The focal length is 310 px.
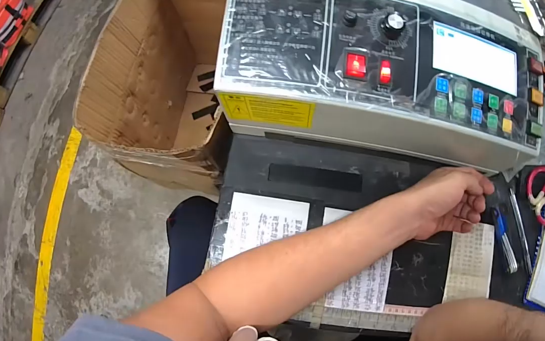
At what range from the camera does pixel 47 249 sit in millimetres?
1058

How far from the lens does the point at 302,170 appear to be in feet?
1.35

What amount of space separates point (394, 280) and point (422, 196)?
0.12 m

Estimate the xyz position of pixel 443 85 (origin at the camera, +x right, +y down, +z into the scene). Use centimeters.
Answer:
(18.1, -9.3, 28.3)

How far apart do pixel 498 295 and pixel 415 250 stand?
0.17 meters

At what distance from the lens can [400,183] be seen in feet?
1.31

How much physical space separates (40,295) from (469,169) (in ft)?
5.15

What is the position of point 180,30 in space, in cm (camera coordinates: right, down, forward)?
(-24.3, -38.6, 75.6)

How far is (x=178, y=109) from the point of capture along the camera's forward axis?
0.86 metres

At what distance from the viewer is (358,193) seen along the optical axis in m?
0.40

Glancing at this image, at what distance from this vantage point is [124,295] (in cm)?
103.2

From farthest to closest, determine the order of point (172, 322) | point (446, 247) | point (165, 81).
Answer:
point (165, 81) → point (446, 247) → point (172, 322)

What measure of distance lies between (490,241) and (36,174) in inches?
65.36

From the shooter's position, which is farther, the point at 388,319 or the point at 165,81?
the point at 165,81

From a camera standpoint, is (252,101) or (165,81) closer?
(252,101)

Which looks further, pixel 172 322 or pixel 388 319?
pixel 388 319

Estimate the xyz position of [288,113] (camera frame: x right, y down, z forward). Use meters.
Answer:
(0.018, -0.063, 0.337)

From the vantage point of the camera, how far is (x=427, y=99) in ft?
0.94

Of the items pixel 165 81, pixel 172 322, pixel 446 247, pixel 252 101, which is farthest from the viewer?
pixel 165 81

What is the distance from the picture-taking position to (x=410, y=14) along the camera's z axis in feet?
0.91

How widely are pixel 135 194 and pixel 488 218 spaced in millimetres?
1144

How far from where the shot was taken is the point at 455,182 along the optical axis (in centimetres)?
30.7

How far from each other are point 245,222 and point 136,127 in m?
0.40
